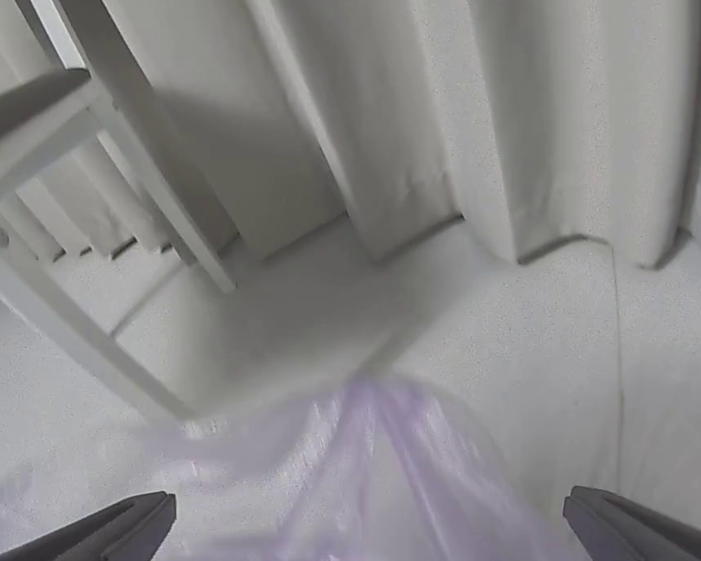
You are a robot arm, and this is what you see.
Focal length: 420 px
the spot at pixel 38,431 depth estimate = 65.1 cm
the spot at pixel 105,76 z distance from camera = 48.2 cm
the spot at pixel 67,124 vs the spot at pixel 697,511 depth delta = 20.3 cm
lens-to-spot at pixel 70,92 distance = 37.7 cm
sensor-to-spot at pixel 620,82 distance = 34.6 cm
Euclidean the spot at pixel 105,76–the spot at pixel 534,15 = 52.0 cm
